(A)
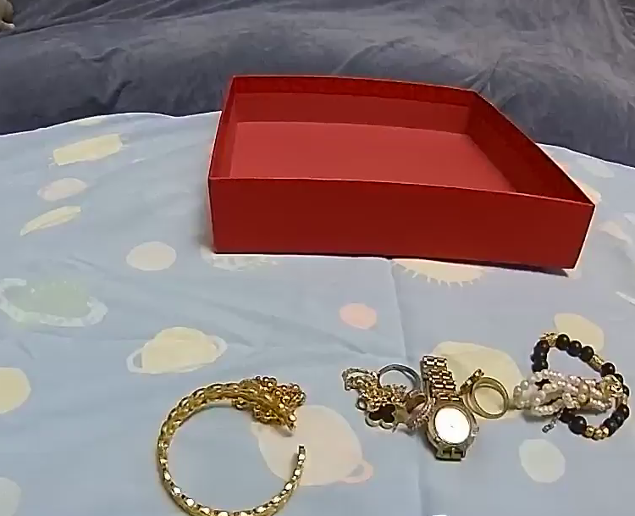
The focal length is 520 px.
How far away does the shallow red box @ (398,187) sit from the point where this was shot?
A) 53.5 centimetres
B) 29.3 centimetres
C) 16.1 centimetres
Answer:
B) 29.3 centimetres
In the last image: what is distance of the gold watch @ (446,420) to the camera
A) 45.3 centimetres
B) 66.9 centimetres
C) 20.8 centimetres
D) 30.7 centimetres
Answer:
C) 20.8 centimetres
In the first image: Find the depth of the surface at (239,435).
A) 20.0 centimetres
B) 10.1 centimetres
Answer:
A) 20.0 centimetres
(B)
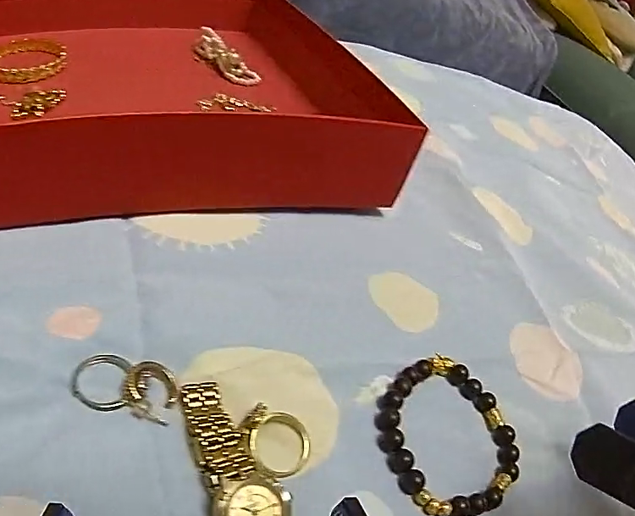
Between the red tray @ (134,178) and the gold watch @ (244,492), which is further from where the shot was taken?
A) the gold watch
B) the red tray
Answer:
B) the red tray
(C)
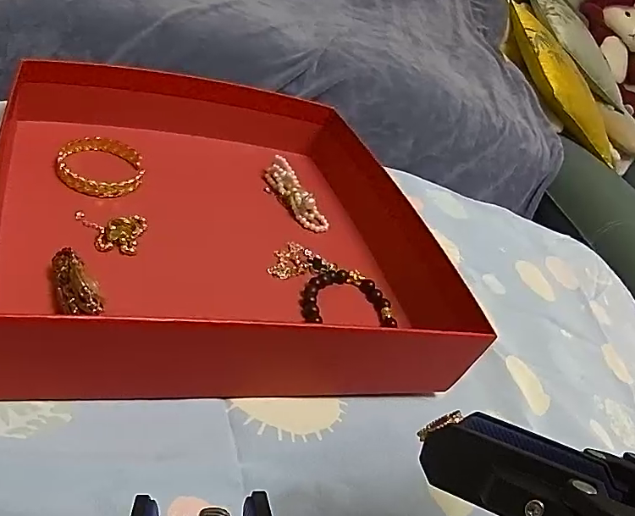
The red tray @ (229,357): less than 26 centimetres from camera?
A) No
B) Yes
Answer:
B) Yes
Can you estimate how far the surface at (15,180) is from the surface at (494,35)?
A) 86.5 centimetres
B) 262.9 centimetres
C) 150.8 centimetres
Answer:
C) 150.8 centimetres
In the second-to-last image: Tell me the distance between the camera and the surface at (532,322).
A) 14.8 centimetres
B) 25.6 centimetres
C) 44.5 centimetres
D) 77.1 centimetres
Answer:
B) 25.6 centimetres
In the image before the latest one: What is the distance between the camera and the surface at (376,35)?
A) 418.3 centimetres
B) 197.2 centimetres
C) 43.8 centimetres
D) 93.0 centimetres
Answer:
D) 93.0 centimetres
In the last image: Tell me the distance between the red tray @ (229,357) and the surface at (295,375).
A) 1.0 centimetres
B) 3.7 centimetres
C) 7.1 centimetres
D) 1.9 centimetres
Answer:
B) 3.7 centimetres
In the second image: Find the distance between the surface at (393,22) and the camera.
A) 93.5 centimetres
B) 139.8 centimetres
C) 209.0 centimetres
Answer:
A) 93.5 centimetres
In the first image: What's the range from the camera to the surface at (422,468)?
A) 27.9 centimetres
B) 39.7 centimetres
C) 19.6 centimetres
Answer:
C) 19.6 centimetres
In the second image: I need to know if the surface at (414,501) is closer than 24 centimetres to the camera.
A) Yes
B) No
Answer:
A) Yes
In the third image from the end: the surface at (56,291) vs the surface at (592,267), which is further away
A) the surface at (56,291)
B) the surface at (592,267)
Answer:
B) the surface at (592,267)
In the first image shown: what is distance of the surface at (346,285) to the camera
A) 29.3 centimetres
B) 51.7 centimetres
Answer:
A) 29.3 centimetres
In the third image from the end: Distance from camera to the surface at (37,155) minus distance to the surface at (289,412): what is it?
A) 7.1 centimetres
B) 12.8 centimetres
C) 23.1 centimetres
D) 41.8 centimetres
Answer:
C) 23.1 centimetres
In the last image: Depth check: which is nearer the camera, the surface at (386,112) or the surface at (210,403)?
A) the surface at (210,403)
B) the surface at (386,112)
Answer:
A) the surface at (210,403)
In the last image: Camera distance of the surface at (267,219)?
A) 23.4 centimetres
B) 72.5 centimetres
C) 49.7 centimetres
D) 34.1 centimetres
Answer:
D) 34.1 centimetres
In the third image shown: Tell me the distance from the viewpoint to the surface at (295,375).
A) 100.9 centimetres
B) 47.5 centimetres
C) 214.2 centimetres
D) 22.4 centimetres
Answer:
D) 22.4 centimetres
